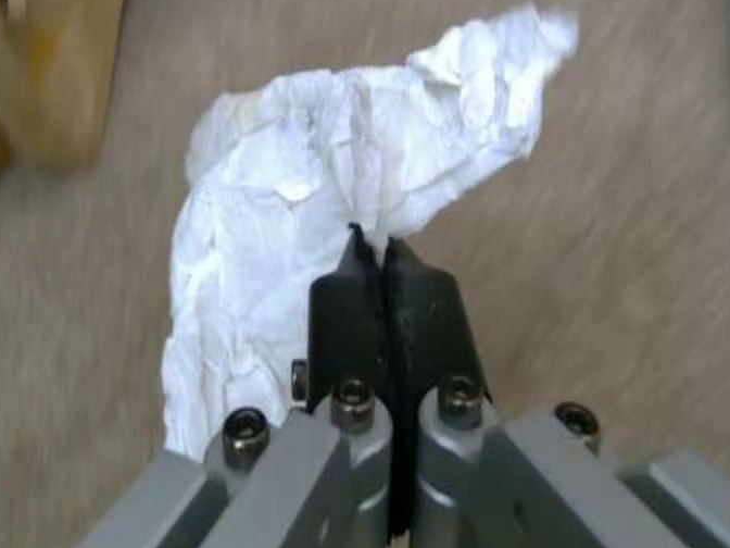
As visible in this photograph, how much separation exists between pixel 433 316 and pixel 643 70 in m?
0.192

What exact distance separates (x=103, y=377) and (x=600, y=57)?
0.245 meters

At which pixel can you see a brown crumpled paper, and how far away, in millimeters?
(19,24), 230 millimeters

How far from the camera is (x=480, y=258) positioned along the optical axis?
0.217 m

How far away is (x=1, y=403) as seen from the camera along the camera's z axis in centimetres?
20.0

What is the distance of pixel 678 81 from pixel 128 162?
255 millimetres

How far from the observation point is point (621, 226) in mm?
221

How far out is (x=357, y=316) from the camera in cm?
11.6

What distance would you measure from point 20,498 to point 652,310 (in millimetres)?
241

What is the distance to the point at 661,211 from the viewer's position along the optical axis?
22.3 centimetres

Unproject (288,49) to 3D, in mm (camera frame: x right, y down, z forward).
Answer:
(-39, -86, 267)

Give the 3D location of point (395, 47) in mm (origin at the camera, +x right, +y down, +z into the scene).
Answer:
(15, -85, 265)

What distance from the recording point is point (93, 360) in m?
0.205

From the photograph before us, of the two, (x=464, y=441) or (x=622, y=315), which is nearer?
(x=464, y=441)

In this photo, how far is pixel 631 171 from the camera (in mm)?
231

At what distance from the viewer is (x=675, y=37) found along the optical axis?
25.9 cm

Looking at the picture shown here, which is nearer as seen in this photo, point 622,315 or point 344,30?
point 622,315

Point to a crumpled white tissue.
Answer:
[323, 187]
